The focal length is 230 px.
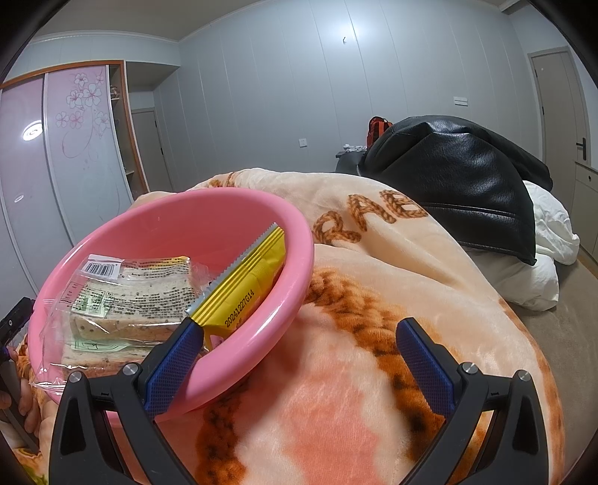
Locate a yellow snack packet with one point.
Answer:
(247, 287)

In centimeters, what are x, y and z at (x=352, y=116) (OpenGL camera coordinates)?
(68.9, 180.3, -250.3)

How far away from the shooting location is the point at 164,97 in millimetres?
2813

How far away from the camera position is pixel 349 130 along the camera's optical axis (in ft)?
8.56

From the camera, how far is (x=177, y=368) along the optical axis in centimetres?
8.1

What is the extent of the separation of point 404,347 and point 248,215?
26.1 centimetres

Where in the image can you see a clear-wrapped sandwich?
(141, 299)

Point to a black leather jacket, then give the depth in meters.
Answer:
[459,175], 0.354 meters

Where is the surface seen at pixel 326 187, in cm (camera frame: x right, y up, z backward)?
(5.6, 14.2, -45.0)

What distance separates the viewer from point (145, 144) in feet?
9.58

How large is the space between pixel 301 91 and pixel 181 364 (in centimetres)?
327.0

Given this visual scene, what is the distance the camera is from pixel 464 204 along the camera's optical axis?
1.142 feet

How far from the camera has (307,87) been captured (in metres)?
2.43

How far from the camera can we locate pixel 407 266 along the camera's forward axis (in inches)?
10.93

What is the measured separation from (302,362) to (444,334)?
115 millimetres

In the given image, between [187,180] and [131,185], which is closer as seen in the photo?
[131,185]

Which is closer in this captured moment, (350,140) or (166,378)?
(166,378)

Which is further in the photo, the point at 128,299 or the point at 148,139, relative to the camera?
the point at 148,139

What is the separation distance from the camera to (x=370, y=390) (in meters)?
0.13

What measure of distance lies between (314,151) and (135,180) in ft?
7.74
